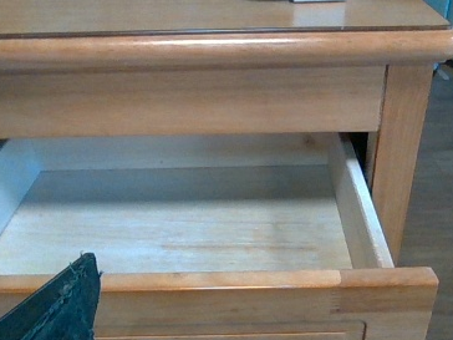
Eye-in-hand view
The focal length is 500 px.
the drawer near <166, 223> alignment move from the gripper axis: left by 9.6 centimeters, down by 23.4 centimeters
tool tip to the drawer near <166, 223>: 40.4 centimeters
